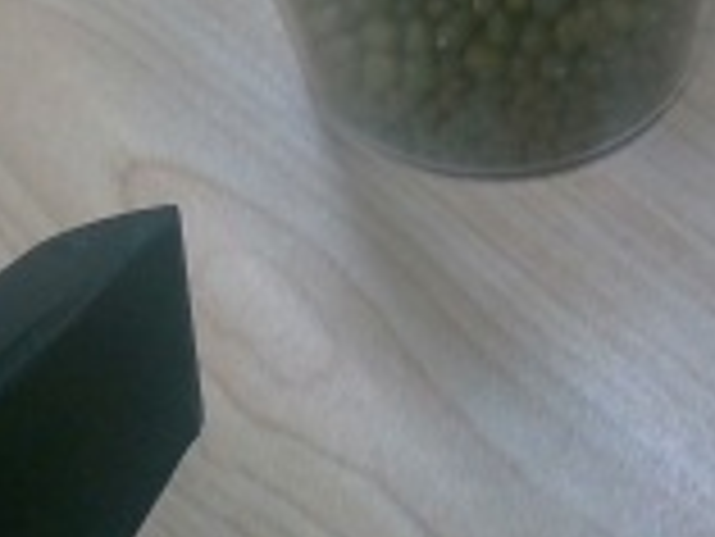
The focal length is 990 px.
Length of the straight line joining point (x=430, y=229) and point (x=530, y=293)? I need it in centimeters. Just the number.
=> 1.6
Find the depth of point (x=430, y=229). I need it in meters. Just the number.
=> 0.130
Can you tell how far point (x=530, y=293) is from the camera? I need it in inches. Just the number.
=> 4.9
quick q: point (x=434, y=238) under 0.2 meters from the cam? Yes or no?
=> yes
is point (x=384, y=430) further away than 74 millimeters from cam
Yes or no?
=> yes
